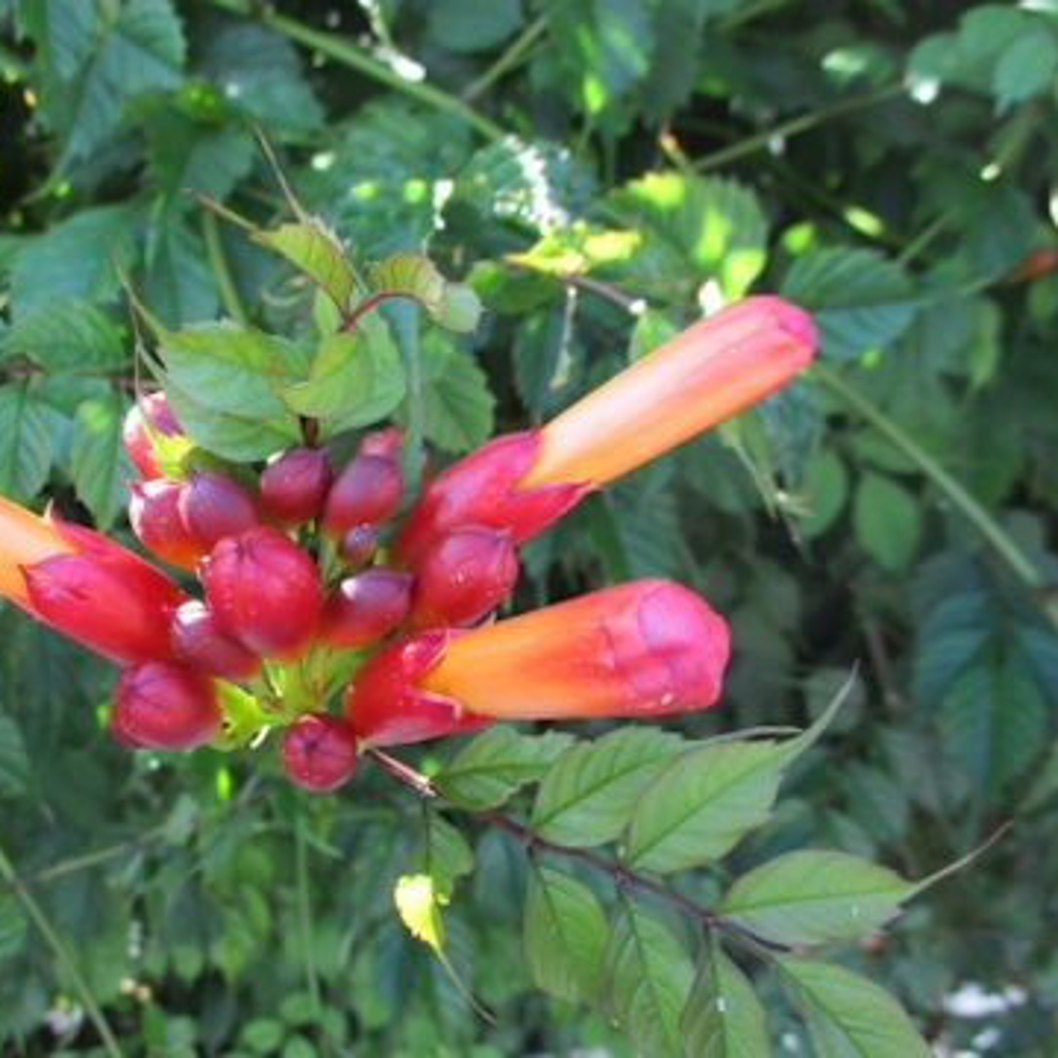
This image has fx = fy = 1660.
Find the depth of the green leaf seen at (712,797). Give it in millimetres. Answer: 215 millimetres
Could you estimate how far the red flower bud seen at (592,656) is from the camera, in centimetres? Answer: 18.8 centimetres
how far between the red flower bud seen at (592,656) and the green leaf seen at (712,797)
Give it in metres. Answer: 0.039 metres
